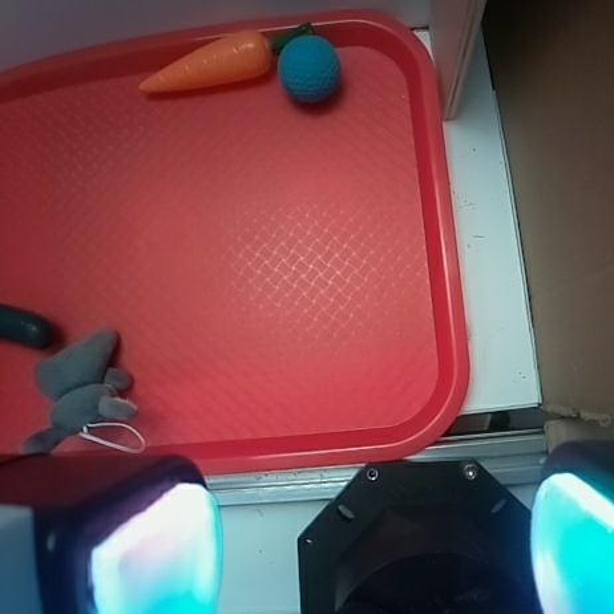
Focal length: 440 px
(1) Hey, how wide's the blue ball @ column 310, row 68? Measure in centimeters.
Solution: ~4.2 cm
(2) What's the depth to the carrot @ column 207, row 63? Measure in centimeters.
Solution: ~28.8 cm
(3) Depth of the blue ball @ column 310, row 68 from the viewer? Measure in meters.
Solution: ~0.274 m
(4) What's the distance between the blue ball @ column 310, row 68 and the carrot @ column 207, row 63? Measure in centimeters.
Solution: ~7.4 cm
